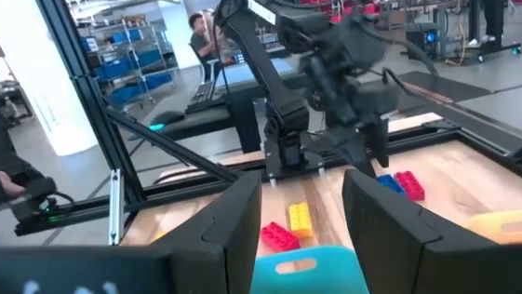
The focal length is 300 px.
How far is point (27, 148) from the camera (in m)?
4.541
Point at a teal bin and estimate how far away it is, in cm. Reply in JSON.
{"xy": [332, 279], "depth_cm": 34.6}
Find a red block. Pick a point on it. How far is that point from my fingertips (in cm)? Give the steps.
Where the fingertips would meet: at (303, 181), depth ≈ 10.9 cm
Red block: at (279, 238), depth ≈ 45.8 cm
Ahead = object depth - fingertip depth = 45.8 - 10.9 = 34.9 cm
Right of the fingertips ≈ -0.2 cm
Down from the fingertips ≈ 14.7 cm
Total distance = √(ahead² + right² + down²) = √(34.9² + (-0.2)² + 14.7²) = 37.9 cm
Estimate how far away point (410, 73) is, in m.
4.048
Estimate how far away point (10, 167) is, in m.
0.625
